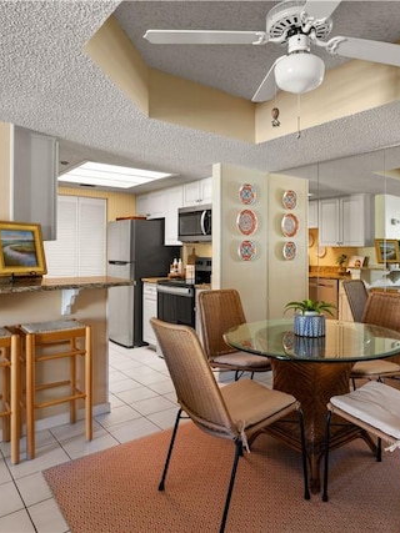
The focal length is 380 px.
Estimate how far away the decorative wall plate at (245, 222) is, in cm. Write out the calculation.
Edge pixels: (246, 208), (246, 236)
Actual size ≈ 28.0 cm
Size in pixels = 236 - 208 = 28 px
Depth = focal length × actual size / size in pixels = 380 × 28.0 / 28 = 380.0 cm
